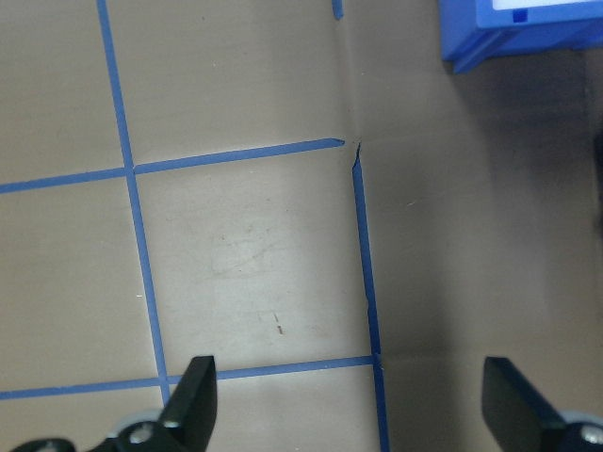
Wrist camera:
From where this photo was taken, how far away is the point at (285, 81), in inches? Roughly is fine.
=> 18 in
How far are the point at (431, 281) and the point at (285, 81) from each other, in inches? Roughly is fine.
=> 10 in
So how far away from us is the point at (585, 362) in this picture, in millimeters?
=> 463 mm
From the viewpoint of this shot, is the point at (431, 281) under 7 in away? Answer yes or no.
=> no
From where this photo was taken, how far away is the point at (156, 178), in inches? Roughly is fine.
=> 19 in
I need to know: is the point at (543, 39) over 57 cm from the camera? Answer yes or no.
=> no
